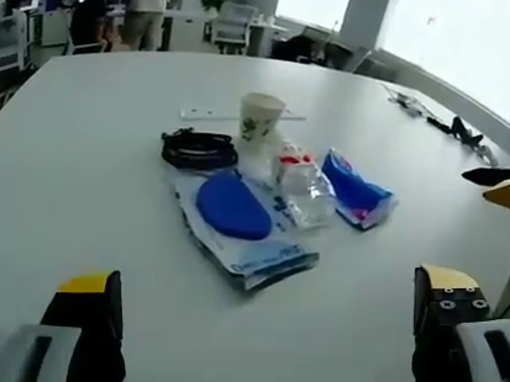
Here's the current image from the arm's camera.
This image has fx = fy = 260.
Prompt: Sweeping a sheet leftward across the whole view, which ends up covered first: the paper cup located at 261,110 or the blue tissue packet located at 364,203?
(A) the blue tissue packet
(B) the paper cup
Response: (A) the blue tissue packet

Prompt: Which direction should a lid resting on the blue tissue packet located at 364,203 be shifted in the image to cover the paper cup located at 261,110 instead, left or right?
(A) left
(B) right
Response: (A) left

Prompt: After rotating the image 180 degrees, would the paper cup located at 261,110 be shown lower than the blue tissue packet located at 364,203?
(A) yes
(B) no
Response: (A) yes

